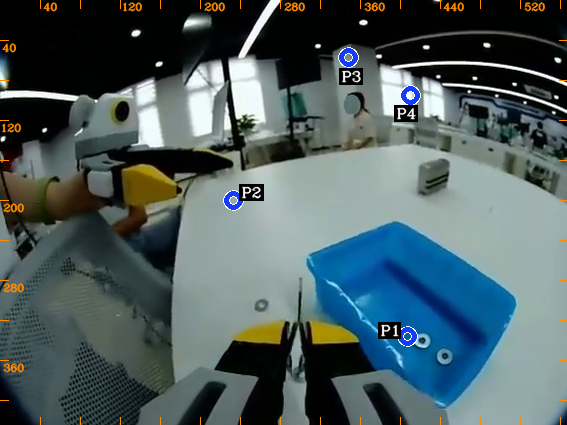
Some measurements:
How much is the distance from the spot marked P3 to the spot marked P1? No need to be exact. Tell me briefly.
Looks like 440 centimeters.
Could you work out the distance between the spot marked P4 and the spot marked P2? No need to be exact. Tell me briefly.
Estimated: 615 centimeters.
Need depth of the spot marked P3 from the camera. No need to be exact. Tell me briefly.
307 centimeters from the camera.
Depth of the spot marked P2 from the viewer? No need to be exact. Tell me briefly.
49 centimeters from the camera.
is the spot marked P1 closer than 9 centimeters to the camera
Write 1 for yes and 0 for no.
0
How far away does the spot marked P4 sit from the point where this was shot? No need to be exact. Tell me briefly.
About 432 centimeters from the camera.
